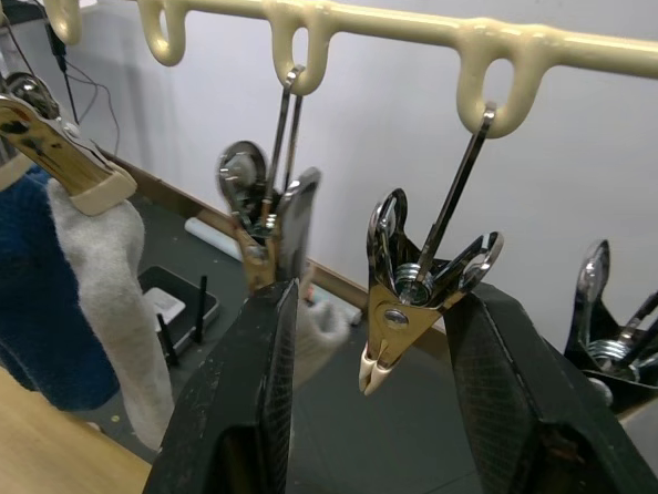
Question: In this picture, how far from the camera is point 275,310? Answer in centimetres. Reply in plain English.
Answer: About 8.2 centimeters.

Question: In this picture, how far from the camera is the empty metal clip at pixel 402,300? Answer in centimetres. Reply in plain English.
Answer: About 9.5 centimeters.

Question: In this picture, how far from the camera is point 70,472? Answer in centimetres. Reply in plain English.
Answer: About 29.8 centimeters.

Question: In this picture, how far from the camera is point 248,323? Answer in centimetres. Reply in plain English.
Answer: About 7.8 centimeters.

